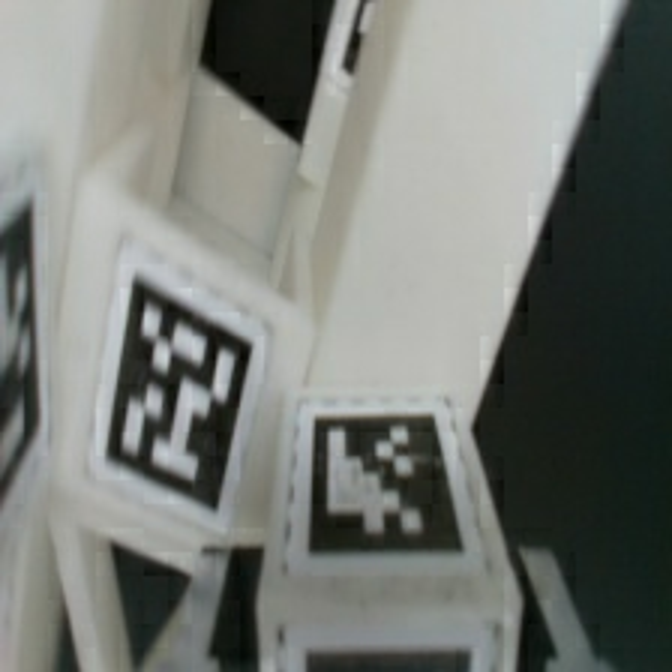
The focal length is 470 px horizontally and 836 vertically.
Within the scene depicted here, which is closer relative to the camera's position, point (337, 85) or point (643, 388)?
point (337, 85)

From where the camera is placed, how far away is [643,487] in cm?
22.7

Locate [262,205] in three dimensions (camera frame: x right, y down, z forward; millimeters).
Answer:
(-30, -27, 181)

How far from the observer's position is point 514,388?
20.7 centimetres

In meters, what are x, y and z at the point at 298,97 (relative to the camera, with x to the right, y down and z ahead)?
(-0.016, -0.048, 0.175)

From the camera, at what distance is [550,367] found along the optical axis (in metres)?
0.208

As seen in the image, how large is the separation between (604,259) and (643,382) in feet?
0.138

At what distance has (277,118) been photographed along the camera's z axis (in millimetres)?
175

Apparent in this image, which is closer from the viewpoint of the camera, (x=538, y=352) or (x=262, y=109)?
(x=262, y=109)

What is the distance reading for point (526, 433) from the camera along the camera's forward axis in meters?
0.212

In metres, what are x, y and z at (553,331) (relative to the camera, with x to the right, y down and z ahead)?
(0.092, 0.000, 0.205)

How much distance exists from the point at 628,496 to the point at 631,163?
0.090 metres

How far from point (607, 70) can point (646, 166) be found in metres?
0.031

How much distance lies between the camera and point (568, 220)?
0.197 m

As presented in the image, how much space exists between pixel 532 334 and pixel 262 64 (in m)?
0.128

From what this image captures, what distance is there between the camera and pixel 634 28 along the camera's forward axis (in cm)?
18.7

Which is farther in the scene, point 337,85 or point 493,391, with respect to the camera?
point 493,391

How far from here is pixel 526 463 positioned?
215 millimetres

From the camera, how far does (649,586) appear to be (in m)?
0.238
